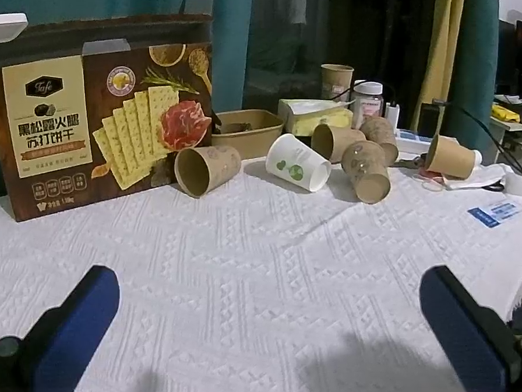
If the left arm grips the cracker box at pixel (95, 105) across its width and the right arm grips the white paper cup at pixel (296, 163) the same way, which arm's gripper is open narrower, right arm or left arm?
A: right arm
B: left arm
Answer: A
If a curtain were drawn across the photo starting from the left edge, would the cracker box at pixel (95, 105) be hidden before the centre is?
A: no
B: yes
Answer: B
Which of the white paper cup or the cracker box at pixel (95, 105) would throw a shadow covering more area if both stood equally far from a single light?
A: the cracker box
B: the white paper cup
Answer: A
